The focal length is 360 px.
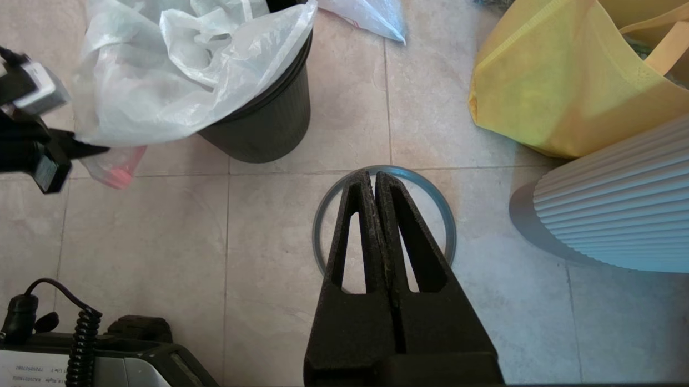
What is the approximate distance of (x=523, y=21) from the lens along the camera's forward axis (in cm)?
51.4

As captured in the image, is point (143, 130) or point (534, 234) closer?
point (143, 130)

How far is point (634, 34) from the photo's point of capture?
46.8cm

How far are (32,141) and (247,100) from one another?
23.3 cm

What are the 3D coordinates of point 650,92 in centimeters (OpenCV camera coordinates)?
(32.1, -10.6, 37.0)

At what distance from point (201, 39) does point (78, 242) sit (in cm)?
45.4

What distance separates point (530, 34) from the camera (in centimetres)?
51.0

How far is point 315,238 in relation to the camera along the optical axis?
2.077 ft

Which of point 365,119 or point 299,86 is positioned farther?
point 365,119

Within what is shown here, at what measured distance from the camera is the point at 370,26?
26.52 inches

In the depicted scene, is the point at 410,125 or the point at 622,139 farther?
the point at 410,125

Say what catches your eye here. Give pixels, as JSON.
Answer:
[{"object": "ring", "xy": [426, 183]}]

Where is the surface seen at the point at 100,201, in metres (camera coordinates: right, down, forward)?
(-0.448, 0.015, 0.650)

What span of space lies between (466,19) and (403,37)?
14.0 cm

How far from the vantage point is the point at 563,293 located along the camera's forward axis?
2.014 feet

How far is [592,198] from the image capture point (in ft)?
1.414

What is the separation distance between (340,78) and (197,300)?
1.574 ft

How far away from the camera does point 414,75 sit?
2.237ft
